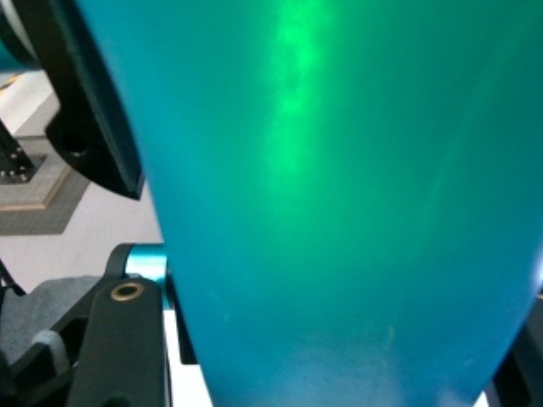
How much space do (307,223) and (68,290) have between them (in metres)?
0.369

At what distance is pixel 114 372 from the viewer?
5.5 cm

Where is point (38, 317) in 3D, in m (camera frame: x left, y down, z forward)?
(0.205, 0.101, 0.320)

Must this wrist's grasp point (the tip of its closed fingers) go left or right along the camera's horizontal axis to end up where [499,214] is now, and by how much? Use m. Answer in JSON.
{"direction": "right", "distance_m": 0.019}

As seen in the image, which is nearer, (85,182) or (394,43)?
(394,43)

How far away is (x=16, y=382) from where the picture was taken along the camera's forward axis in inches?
2.41

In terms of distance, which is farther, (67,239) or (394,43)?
(67,239)

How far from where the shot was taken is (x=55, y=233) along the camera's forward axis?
119.4 cm

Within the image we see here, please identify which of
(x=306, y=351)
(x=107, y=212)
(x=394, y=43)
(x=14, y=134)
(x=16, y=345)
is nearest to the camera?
(x=394, y=43)

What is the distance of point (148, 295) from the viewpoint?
0.072m

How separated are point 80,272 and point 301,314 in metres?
1.176

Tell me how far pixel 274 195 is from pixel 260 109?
0.41 inches

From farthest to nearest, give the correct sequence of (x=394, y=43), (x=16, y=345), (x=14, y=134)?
1. (x=14, y=134)
2. (x=16, y=345)
3. (x=394, y=43)

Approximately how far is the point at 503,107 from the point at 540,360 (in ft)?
0.158

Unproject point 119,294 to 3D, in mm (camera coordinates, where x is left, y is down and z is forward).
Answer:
(30, 18, 74)

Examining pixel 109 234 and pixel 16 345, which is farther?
pixel 109 234

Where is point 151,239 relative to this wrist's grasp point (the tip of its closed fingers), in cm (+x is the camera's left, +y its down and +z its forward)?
(37.7, 10.6, 102.1)

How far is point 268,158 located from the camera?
41 mm

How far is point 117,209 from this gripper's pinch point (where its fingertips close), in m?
1.253

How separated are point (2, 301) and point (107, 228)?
2.949 ft

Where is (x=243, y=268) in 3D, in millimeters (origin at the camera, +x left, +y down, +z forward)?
(4, 9, 51)

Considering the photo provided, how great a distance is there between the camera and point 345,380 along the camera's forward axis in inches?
2.38

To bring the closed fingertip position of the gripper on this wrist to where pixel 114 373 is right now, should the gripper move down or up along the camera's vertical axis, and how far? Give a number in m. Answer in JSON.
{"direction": "down", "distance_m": 0.019}

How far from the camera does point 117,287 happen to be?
75mm

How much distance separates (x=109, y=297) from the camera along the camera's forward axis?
7.1 centimetres

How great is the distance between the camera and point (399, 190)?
0.138 feet

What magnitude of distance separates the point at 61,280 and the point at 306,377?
37.5 centimetres
